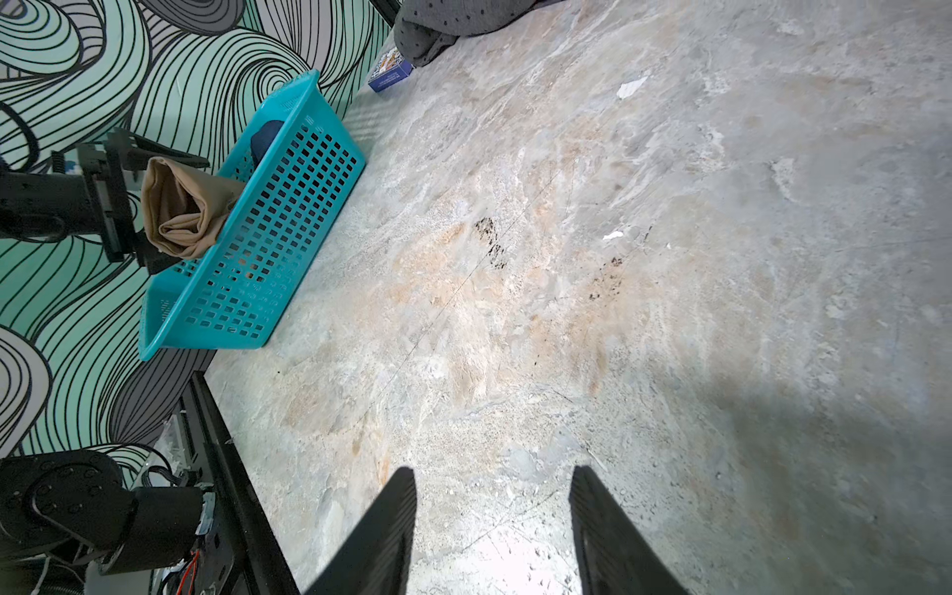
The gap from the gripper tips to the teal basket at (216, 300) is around 404 mm.
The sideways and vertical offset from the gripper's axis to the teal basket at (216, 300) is 296 mm to the left and 82 mm down.
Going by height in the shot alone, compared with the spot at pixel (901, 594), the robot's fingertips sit higher.
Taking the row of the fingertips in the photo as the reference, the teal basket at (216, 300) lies above it.
